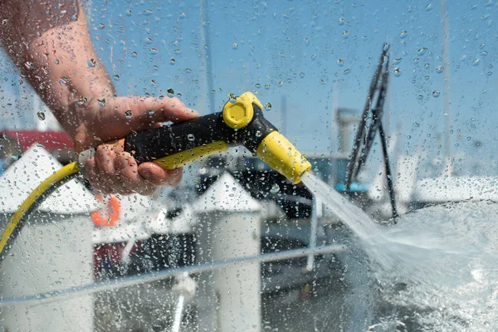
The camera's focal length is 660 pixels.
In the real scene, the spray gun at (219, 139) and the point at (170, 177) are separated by 3 inches, point to point.
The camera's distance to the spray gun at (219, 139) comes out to 25 inches.
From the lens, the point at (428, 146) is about 26 inches away.
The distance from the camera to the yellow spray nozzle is 24 inches.
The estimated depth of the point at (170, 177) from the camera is 26 inches.
